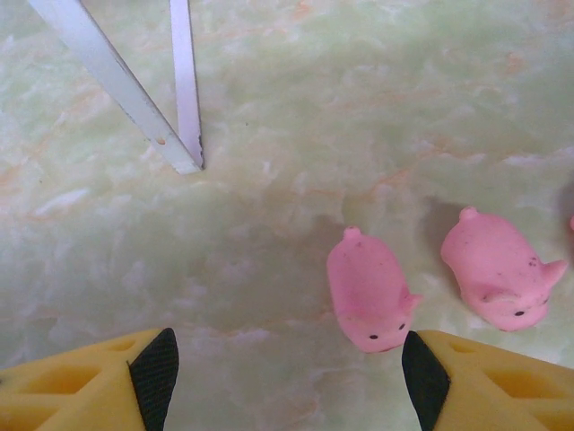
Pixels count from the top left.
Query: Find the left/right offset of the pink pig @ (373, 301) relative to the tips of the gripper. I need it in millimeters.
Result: 31 millimeters to the right
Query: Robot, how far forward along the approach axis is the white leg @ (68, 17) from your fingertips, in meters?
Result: Approx. 0.039 meters
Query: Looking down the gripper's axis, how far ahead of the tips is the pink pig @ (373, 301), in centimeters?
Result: Approx. 3.1 centimeters
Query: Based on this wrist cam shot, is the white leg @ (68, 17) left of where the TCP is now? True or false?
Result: True
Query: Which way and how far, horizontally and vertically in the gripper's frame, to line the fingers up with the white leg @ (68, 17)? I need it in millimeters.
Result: 61 millimeters to the left; 73 millimeters up
